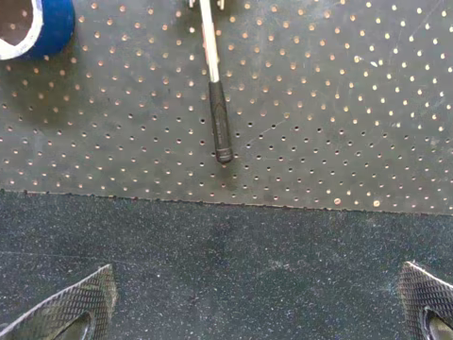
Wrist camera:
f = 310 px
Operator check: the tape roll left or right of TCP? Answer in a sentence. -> In this image, the tape roll sits on the gripper's left.
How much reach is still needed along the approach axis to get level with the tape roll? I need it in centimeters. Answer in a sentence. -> Depth-wise, along the approach, the tape roll lies in front of the fingers by 24.3 cm.
